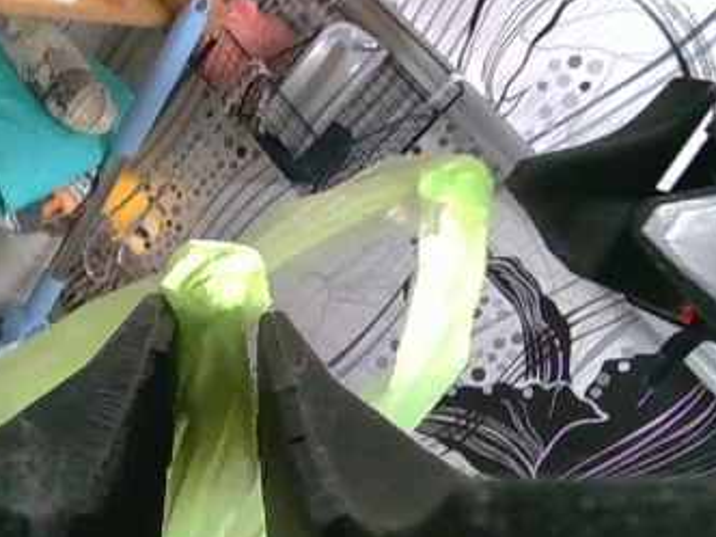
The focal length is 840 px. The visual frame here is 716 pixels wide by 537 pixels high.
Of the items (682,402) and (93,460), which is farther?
(682,402)

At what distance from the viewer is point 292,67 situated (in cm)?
78.6

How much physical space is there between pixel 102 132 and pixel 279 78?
0.615ft

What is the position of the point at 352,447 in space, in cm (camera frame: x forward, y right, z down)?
(8.8, -0.1, 1.8)

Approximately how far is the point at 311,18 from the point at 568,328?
42.1cm

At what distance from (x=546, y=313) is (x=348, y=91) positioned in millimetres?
300

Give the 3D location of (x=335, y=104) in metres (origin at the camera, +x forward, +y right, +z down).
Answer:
(0.789, -0.022, -0.154)

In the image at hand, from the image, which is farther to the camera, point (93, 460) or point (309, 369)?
point (309, 369)

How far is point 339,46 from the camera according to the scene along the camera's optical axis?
778 millimetres

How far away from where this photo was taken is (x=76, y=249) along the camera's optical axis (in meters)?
0.74

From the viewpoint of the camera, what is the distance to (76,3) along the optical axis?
589 millimetres

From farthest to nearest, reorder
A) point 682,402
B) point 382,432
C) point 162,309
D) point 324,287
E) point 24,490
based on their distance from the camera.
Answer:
point 324,287 > point 682,402 > point 162,309 > point 382,432 > point 24,490

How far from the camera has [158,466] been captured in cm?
11.3

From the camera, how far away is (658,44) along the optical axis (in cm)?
79.3

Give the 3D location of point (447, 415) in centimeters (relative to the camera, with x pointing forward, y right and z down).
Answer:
(94.4, 9.4, 15.8)

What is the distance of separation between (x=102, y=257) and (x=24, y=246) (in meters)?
0.18

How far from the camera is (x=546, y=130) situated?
849mm

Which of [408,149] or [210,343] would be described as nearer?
[210,343]

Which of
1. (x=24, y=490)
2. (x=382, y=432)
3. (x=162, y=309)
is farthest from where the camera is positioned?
(x=162, y=309)

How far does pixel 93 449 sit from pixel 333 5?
0.87 metres

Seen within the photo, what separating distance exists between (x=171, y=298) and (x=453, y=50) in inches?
30.81

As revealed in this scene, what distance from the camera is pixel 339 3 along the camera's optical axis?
2.932 feet

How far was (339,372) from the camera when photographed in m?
0.99
